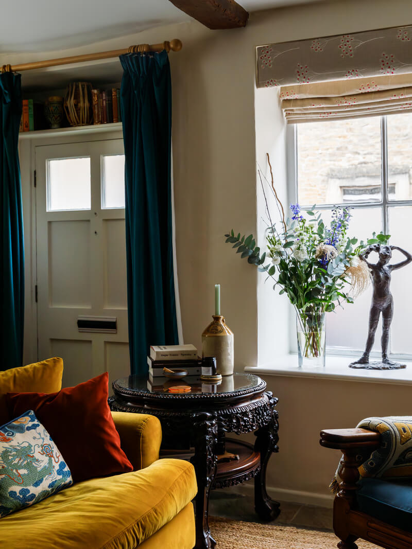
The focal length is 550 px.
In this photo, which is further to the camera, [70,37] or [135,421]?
[70,37]

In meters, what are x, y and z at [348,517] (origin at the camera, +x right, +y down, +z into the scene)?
(0.47, 0.81, 1.83)

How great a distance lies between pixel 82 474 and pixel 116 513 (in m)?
0.33

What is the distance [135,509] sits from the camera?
1651 mm

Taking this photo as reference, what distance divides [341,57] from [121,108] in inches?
44.3

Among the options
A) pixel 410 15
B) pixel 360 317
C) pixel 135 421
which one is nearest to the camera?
pixel 135 421

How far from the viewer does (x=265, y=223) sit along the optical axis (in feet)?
9.34

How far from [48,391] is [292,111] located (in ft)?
6.39

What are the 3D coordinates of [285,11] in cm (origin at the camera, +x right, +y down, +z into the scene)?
(38, -128, 269)

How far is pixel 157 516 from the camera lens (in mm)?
1702

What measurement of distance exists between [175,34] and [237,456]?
84.0 inches

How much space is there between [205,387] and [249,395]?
0.18m

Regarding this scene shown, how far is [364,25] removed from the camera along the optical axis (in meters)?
2.56

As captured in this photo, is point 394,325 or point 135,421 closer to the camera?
point 135,421

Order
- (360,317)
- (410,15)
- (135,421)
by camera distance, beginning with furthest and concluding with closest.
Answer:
(360,317)
(410,15)
(135,421)

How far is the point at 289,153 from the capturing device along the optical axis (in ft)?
10.1

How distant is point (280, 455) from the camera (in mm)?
2740

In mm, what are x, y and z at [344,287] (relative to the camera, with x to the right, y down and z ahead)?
(732, 71, 2916)

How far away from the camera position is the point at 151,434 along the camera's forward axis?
6.66 feet

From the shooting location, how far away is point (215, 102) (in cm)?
282

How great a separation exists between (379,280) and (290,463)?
1002mm

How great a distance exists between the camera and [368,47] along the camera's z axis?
2.55 metres
